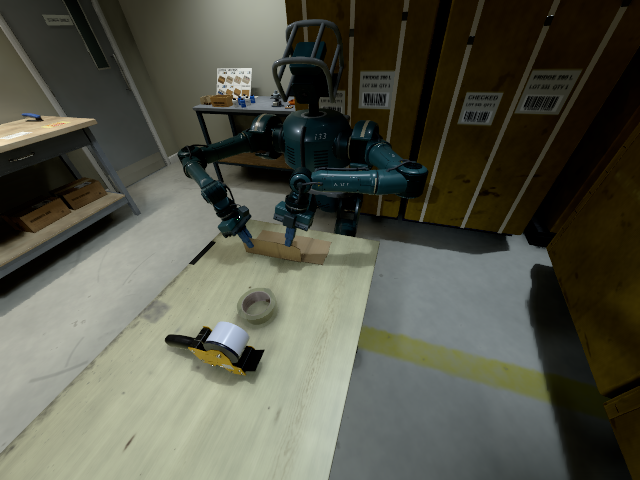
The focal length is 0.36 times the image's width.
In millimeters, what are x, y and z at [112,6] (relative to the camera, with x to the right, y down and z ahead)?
(-2151, -2420, 2559)

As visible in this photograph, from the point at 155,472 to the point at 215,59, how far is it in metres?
3.352

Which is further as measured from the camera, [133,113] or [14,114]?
[133,113]

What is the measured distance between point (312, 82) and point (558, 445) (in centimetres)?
173.3

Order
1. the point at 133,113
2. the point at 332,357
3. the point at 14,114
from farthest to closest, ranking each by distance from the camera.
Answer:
the point at 133,113 > the point at 14,114 > the point at 332,357

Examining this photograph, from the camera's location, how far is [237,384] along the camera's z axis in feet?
1.862

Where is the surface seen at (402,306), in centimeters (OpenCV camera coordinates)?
(52.9, 42.7, 158.5)

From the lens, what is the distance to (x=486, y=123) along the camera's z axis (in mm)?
1475

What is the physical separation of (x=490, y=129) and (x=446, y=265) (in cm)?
92.8

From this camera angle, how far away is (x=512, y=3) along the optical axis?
1156 millimetres

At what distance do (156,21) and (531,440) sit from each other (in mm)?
4405

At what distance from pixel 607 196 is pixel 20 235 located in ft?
12.758

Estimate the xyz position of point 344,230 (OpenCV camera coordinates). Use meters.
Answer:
(0.123, -0.048, 1.240)

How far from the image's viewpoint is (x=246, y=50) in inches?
99.17

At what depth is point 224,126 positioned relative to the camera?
3.146m

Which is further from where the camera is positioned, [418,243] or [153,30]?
[153,30]

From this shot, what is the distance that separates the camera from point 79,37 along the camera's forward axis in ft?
7.735

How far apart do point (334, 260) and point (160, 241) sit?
198.4 centimetres

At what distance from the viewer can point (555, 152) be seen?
4.786 feet

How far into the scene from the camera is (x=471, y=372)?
1.269 metres

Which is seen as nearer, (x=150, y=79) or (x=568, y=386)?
(x=568, y=386)

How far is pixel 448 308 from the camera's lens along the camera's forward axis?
156.0cm

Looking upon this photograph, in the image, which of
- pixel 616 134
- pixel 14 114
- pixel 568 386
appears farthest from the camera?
pixel 14 114
